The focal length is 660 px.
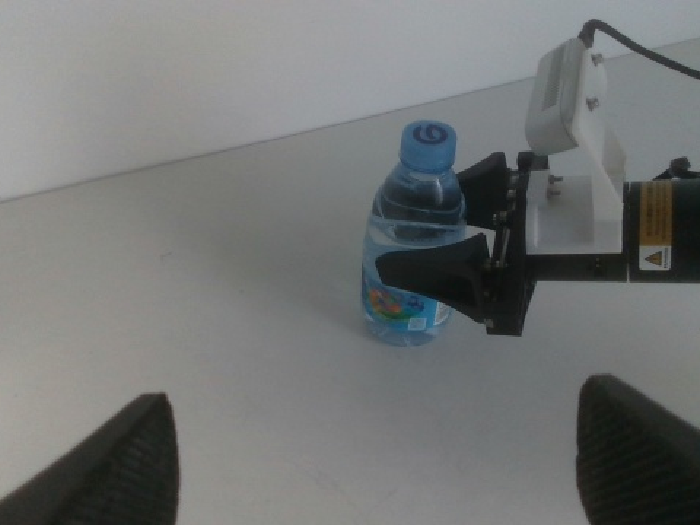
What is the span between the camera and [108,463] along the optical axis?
0.09m

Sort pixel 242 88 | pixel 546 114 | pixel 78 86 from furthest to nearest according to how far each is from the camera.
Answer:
pixel 242 88
pixel 78 86
pixel 546 114

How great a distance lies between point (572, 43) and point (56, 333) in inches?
15.26

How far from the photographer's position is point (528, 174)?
361 millimetres

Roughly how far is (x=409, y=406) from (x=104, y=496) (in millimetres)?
352

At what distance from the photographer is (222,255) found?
52.8 centimetres

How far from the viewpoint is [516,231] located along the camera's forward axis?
1.143 ft

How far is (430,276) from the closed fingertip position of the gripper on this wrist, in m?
0.26

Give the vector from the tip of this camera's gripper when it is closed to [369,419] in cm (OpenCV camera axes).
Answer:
(0.5, 7.1, 30.3)

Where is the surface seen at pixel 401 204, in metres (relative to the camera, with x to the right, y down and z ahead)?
(0.029, -0.032, 0.370)

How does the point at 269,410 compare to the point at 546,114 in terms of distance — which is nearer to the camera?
the point at 546,114

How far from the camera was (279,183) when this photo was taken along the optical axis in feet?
1.94

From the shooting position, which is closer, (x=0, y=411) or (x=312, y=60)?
(x=0, y=411)

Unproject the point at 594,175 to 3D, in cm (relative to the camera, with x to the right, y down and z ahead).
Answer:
(11.7, -4.2, 31.3)

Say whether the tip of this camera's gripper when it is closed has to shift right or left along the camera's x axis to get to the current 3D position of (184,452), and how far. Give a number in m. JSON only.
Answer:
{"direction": "left", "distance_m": 0.109}

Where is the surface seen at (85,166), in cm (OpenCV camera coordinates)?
(-23.1, -8.3, 58.7)

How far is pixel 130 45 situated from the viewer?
1.722ft

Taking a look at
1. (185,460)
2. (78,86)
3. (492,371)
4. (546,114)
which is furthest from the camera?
(78,86)

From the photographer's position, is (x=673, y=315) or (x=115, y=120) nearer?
(x=673, y=315)

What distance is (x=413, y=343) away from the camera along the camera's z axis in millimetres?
446

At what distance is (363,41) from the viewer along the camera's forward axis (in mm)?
596

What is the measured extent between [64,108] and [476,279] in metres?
0.38

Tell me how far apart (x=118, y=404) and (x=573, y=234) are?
0.992 feet

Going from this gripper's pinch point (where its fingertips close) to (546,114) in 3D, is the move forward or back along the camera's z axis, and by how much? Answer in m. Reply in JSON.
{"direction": "forward", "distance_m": 0.185}

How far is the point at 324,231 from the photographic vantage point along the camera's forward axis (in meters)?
0.55

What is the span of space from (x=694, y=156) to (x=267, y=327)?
1.403 ft

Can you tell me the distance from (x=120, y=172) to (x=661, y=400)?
1.566 feet
